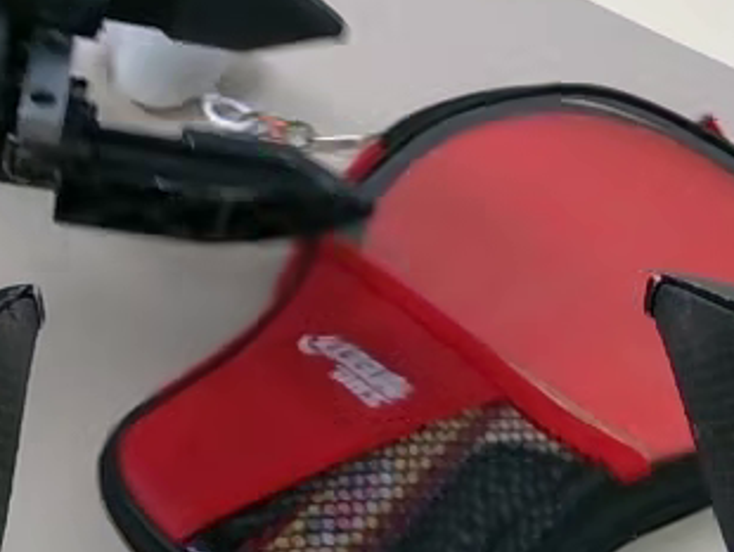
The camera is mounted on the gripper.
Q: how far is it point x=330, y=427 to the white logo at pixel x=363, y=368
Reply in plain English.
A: Best guess: 24 mm.
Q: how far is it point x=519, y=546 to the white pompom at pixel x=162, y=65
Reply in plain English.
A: Best guess: 227 mm.
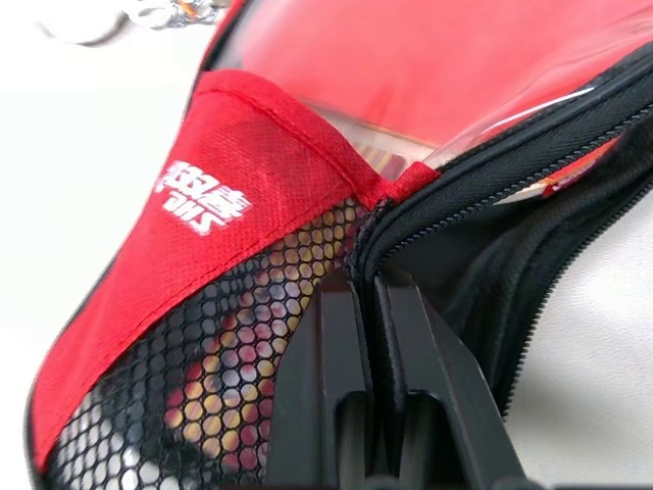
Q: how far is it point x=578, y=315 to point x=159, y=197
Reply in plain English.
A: Best guess: 124 mm.
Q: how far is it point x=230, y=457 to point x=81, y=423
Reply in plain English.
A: Best guess: 39 mm.
